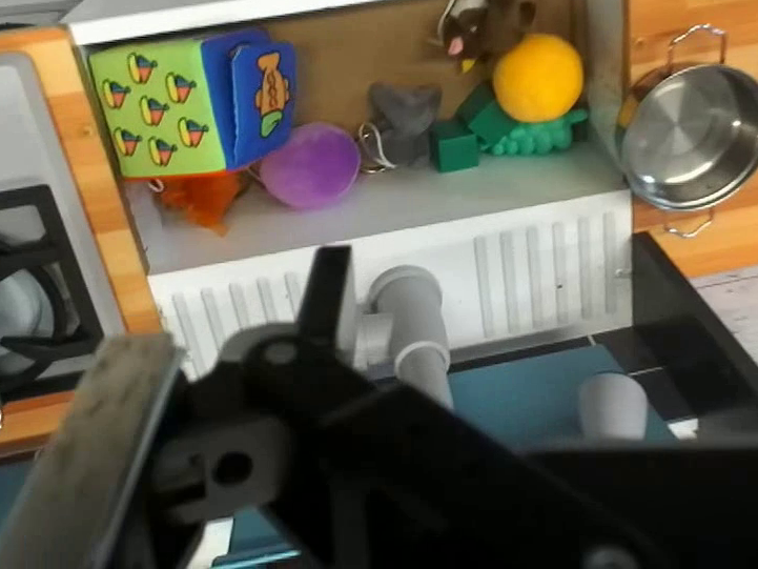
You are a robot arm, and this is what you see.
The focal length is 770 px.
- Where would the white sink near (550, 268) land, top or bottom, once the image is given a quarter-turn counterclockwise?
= top
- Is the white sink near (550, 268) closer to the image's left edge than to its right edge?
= no
